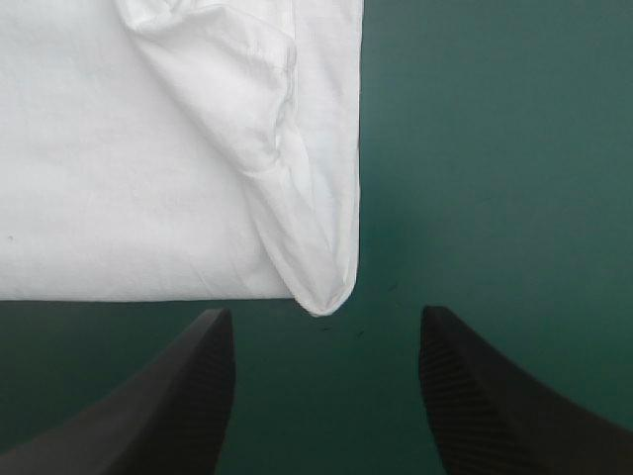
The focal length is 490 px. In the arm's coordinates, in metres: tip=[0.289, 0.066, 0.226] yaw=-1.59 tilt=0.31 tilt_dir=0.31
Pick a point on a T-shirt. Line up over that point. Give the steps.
T-shirt: at (316, 283)
Where the gripper would land: (343, 257)
Offset right in the image ≈ -0.014 m
Offset up in the image ≈ -0.015 m
Image right, in the arm's axes = (cos(yaw), sin(yaw)) = (cos(-1.59), sin(-1.59)) = (-0.019, -1.000)
Image up, in the arm's axes = (-sin(yaw), cos(yaw)) = (1.000, -0.019)
Move = offset right × image right + offset up × image up = -0.014 × (-0.019, -1.000) + (-0.015) × (1.000, -0.019) = (-0.015, 0.014) m
Target = tip + move = (0.289, 0.066) + (-0.015, 0.014) = (0.274, 0.080) m
Distance to move = √((-0.015)² + 0.014²) = 0.021 m
Lined up already (within 0.02 m)? 0.021 ≥ 0.02, so no
